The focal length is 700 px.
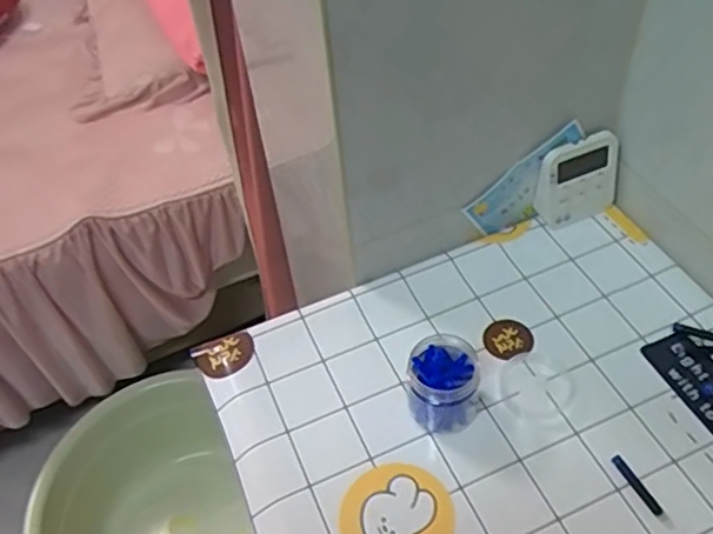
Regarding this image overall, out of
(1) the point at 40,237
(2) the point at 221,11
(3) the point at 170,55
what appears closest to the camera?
(2) the point at 221,11

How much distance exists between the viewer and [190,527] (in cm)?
118.7

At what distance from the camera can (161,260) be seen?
43.40 inches

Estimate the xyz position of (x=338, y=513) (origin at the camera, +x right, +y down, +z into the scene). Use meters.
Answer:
(-0.013, 0.172, 0.487)

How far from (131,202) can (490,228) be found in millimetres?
606

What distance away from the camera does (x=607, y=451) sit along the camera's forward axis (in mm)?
504

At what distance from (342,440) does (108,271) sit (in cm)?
67.8

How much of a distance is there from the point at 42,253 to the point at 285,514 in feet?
2.237

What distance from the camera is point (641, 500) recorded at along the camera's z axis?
0.480m

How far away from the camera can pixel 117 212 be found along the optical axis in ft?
3.358

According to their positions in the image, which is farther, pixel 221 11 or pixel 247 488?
pixel 221 11

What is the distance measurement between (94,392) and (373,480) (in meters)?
0.881

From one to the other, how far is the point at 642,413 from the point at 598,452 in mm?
51

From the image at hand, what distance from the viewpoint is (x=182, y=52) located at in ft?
4.301

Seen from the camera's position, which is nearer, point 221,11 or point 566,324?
point 566,324

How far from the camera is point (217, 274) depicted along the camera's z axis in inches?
46.15

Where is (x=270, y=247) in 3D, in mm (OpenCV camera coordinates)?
(-129, -29, 1037)

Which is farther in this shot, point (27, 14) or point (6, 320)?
point (27, 14)

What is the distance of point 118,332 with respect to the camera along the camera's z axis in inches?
47.56

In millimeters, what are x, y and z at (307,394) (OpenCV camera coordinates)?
(-39, 101, 552)

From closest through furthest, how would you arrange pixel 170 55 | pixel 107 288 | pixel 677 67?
pixel 677 67, pixel 107 288, pixel 170 55

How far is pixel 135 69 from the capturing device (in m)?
1.242

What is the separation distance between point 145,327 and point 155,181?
279 mm
